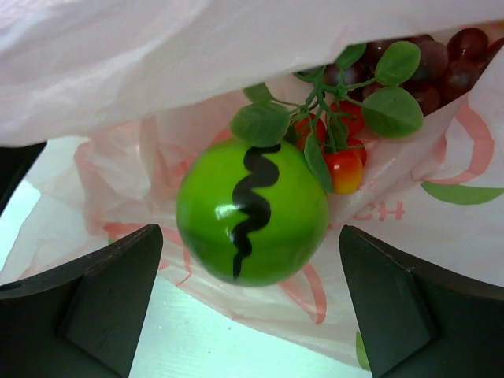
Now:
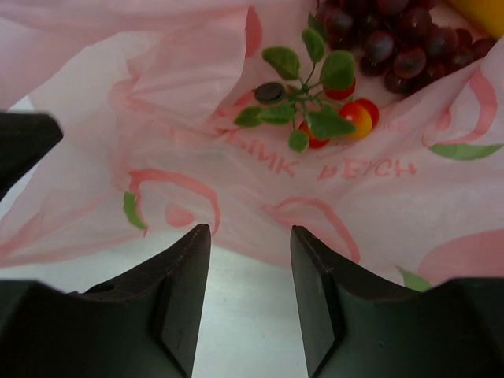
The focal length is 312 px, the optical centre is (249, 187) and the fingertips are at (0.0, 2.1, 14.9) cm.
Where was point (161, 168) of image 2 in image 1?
[132, 221]
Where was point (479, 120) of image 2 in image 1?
[473, 158]
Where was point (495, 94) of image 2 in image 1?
[489, 130]
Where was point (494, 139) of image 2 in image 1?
[493, 182]
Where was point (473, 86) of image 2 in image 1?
[462, 121]
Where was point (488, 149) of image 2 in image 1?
[487, 193]
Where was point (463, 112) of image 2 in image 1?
[455, 150]
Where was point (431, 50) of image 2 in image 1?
[413, 75]
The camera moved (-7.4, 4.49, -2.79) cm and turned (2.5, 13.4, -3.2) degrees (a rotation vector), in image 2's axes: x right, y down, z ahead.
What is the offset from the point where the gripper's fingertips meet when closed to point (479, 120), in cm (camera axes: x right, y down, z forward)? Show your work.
Same point in image 1: (473, 158)
Lens distortion: small
With the camera's turn undone = (473, 158) rotated by (-2.5, -13.4, 3.2) degrees = (377, 184)
Shift in x = 377 − 479 = -102 px
Pixels from centre = 377 − 249 = 128 px
Depth = (focal length × move right − pixels from centre × move ahead) ÷ shift = (312 × (-7.4) − 128 × (-2.79)) ÷ (-102) = (-2308.8 − (-357.12)) ÷ (-102) = -1951.68 ÷ (-102) = 19.1 cm
Right of the camera ≈ 14.3 cm
Down from the camera ≈ -4.2 cm
Offset = (right, down, depth) − fingertips = (14.3, -4.2, 19.1) − (0.0, 2.1, 14.9) = (14.3, -6.3, 4.2) cm
If I closed now, would that point be between the fingertips? no
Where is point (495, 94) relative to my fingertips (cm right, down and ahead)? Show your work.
Same point in image 1: (489, 130)
Lens distortion: small
With the camera's turn undone = (489, 130) rotated by (-2.5, -13.4, 3.2) degrees = (390, 160)
Shift in x = 390 − 495 = -105 px
Pixels from centre = 390 − 249 = 141 px
Depth = (focal length × move right − pixels from centre × move ahead) ÷ shift = (312 × (-7.4) − 141 × (-2.79)) ÷ (-105) = (-2308.8 − (-393.39)) ÷ (-105) = -1915.41 ÷ (-105) = 18.2 cm
Right of the camera ≈ 14.6 cm
Down from the camera ≈ -5.5 cm
Offset = (right, down, depth) − fingertips = (14.6, -5.5, 18.2) − (0.0, 2.1, 14.9) = (14.6, -7.6, 3.3) cm
If I closed now, would that point be between the fingertips? no
